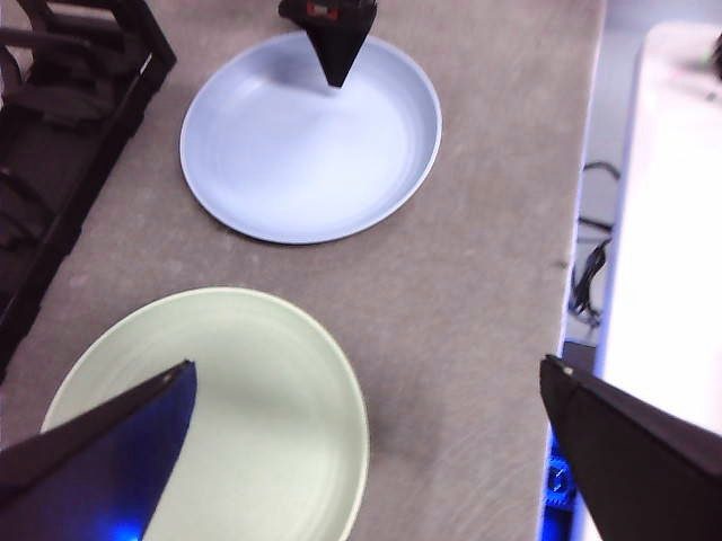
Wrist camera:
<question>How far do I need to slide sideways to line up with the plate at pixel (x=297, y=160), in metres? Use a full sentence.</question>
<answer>The horizontal offset in the image from the tool tip to the plate at pixel (x=297, y=160) is 0.057m to the left.</answer>
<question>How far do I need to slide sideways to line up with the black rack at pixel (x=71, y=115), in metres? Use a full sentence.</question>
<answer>The horizontal offset in the image from the tool tip to the black rack at pixel (x=71, y=115) is 0.248m to the left.</answer>
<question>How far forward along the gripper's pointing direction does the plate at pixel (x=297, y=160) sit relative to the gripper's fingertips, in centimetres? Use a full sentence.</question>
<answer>The forward distance from the fingertips along the gripper's pointing direction to the plate at pixel (x=297, y=160) is 29.6cm.</answer>
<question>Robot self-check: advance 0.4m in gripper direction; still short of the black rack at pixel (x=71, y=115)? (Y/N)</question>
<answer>N</answer>
